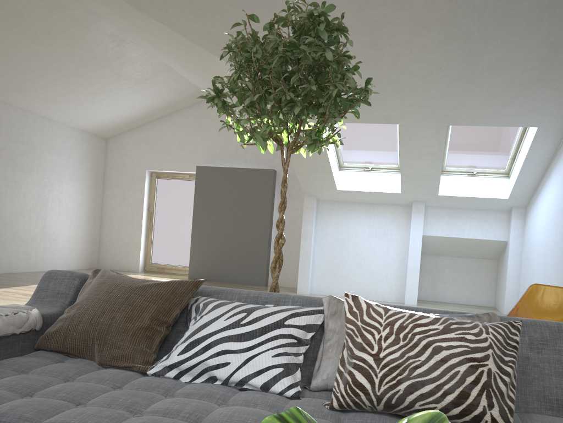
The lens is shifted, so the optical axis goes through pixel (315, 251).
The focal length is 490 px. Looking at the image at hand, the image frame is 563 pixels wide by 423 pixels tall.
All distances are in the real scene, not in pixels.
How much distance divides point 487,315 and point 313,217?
684 cm

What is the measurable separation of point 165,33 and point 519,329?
18.0 feet

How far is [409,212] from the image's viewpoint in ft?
27.1

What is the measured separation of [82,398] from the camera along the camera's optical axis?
54.8 inches

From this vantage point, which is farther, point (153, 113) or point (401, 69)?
point (153, 113)

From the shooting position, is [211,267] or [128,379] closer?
[128,379]

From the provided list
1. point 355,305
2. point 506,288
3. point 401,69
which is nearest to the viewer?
point 355,305

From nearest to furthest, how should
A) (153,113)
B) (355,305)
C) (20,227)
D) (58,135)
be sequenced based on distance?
(355,305) → (20,227) → (58,135) → (153,113)

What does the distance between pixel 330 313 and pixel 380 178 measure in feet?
21.1

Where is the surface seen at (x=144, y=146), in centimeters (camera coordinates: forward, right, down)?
(1025, -358, -222)

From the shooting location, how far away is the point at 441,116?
594 cm

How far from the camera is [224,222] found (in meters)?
9.53

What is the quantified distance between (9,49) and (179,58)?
2.25 meters

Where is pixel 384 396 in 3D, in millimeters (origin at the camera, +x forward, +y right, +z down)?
(1376, 194, 406)

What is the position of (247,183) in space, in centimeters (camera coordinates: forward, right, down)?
(943, -132, -132)

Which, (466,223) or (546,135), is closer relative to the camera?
(546,135)

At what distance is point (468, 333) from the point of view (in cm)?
144

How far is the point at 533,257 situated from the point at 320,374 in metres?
6.23

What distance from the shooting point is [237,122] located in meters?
2.25

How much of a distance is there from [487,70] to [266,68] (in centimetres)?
378

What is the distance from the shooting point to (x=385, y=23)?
475 centimetres

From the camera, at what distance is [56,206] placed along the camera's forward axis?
9.15 m

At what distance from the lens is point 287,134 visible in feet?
8.09
